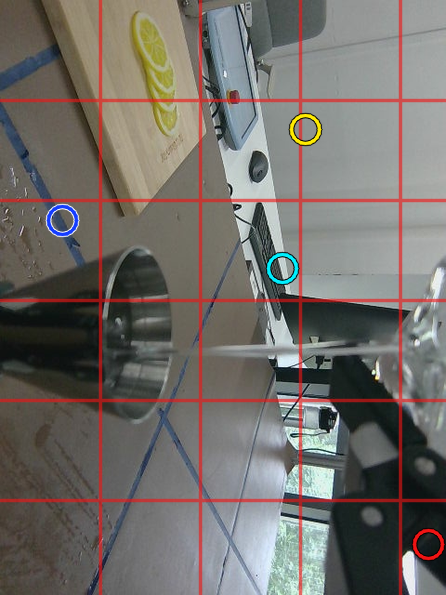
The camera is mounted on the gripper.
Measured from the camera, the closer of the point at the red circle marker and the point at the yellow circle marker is the point at the red circle marker.
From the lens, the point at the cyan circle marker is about 159.2 centimeters away.
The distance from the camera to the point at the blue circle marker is 36.6 centimeters.
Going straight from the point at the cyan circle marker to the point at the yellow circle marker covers 137.8 centimeters.
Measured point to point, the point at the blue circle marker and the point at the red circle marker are 34.2 centimeters apart.
